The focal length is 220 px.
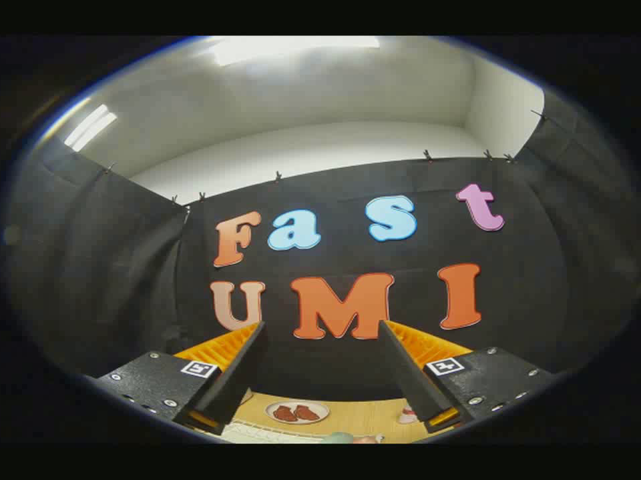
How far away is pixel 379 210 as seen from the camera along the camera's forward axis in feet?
2.64

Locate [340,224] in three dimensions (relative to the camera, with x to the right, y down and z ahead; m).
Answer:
(0.077, -0.068, 0.824)

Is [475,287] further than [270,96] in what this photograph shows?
No

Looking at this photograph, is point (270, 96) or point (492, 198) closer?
point (492, 198)

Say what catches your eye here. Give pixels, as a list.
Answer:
- small round pale plate (297, 413)
- white wire dish rack (267, 433)
- wooden table (360, 416)

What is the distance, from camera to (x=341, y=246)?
788 mm

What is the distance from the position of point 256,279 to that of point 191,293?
0.38m

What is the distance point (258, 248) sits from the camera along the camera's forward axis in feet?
2.89

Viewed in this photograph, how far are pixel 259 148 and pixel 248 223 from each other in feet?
3.09

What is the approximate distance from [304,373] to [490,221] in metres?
0.95

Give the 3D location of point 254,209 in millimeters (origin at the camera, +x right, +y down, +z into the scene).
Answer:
(-306, -167, 972)

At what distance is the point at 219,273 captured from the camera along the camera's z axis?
88.4cm

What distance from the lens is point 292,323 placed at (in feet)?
2.34

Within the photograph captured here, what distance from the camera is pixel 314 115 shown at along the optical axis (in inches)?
60.28

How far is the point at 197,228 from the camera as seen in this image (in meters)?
1.02

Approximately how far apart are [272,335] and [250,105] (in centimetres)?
177.4

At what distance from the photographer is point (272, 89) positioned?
1224mm

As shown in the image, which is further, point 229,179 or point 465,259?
point 229,179
